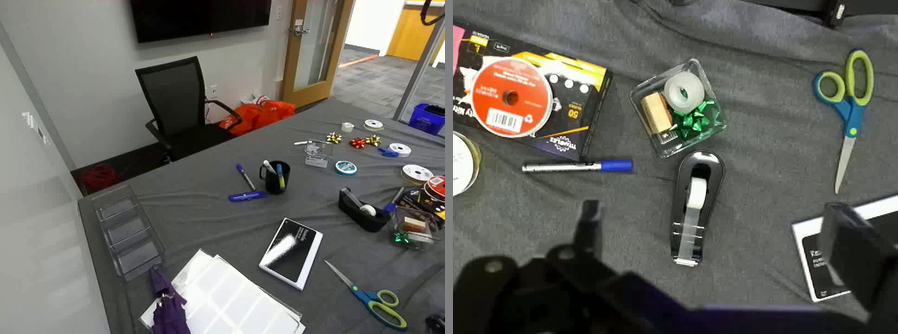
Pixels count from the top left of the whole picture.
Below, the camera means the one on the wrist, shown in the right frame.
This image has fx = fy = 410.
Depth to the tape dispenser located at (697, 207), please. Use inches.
22.4
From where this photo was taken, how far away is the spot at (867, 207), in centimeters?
63.7
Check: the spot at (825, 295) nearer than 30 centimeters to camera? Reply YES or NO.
NO
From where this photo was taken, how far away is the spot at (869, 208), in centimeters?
63.7
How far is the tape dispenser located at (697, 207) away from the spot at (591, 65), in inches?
9.7
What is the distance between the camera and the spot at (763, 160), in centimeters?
62.4
